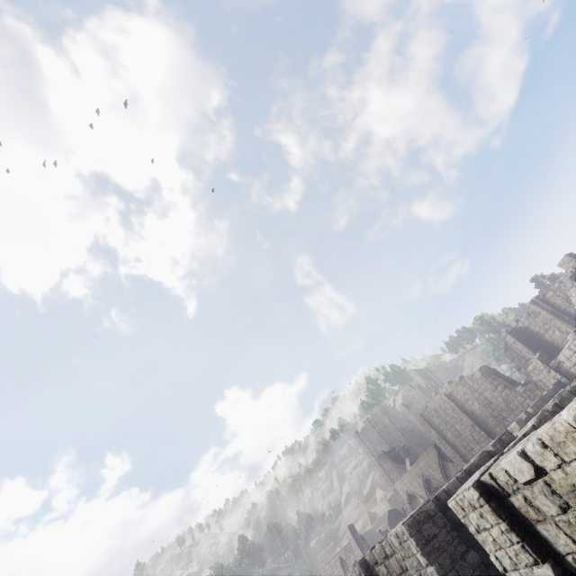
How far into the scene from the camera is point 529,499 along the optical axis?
16.9 feet

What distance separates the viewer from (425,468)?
112 ft

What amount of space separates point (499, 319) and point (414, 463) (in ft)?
139

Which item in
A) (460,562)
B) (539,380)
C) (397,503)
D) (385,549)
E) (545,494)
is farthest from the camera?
(397,503)

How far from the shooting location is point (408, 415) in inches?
2242

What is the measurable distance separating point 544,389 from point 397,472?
3504 cm

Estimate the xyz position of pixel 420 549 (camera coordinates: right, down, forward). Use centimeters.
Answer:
(366, 721, 795)

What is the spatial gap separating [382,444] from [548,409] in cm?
6243

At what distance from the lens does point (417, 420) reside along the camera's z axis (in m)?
33.5

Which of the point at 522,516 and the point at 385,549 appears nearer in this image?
the point at 522,516

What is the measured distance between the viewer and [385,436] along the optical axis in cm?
6069

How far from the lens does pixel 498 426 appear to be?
25.9 meters

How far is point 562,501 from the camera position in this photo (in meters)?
4.65

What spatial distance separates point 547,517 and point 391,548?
6.81 m

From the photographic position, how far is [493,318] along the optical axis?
62.6 metres

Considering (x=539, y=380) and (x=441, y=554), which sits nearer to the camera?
(x=441, y=554)

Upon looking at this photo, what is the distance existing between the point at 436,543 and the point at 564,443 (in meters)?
6.09

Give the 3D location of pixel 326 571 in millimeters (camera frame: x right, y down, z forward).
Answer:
(6060, 44983, 45625)

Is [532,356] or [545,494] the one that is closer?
[545,494]

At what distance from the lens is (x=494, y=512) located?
556 cm

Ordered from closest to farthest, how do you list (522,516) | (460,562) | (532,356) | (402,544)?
(522,516)
(460,562)
(402,544)
(532,356)

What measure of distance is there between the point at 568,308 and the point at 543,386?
10.3 meters

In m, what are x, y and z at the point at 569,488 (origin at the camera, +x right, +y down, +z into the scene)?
(4.39, 3.12, 4.49)
